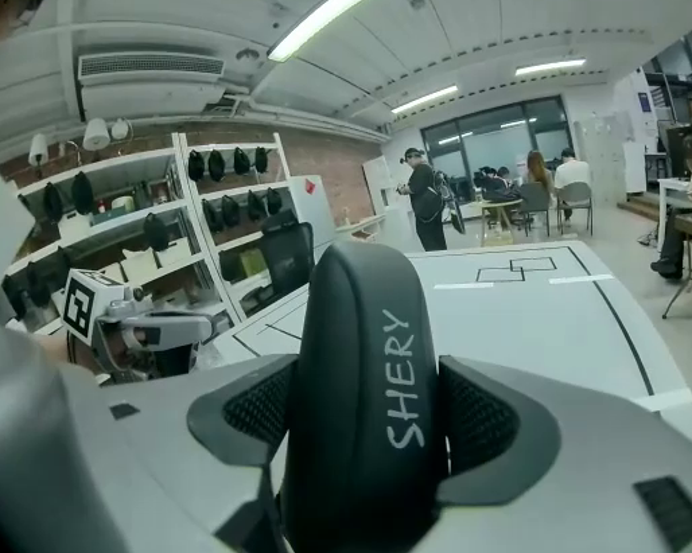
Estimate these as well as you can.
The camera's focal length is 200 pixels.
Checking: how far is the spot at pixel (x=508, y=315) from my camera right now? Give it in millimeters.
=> ~252 mm
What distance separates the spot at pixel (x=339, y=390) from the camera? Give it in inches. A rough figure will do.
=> ~3 in
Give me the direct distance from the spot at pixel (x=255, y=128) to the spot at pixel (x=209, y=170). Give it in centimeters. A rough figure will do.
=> ~149 cm
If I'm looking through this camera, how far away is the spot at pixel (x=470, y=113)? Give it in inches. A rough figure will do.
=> ~129 in
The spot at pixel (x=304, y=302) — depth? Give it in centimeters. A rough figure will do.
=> ~56 cm
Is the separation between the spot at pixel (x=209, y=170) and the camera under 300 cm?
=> Yes
